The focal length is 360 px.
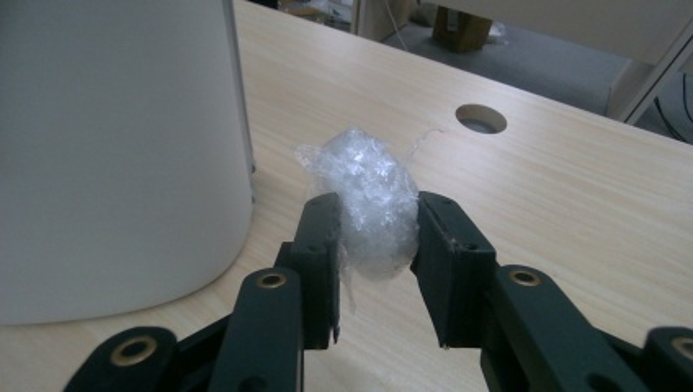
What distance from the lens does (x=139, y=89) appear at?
11.5 cm

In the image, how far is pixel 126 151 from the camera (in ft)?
0.414

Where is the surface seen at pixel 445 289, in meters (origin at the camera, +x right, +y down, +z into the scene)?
(0.022, 0.021, 0.078)

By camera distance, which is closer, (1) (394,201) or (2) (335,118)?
(1) (394,201)

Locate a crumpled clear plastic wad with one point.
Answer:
(368,200)

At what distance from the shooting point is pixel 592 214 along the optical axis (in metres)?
0.265

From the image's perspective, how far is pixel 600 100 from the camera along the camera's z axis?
59.74 inches

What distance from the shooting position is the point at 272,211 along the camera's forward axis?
24.6 cm

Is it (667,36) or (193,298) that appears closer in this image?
(193,298)

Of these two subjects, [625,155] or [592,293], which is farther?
[625,155]

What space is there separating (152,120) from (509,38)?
6.979 ft

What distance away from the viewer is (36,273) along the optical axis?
154 mm

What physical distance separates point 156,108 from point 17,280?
10.8 centimetres

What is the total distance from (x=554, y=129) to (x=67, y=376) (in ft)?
1.312

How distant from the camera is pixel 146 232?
0.156 m

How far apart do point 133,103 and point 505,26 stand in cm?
220.3

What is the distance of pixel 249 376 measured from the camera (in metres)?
0.048

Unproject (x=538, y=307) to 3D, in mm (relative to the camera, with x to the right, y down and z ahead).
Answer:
(33, 19, 61)
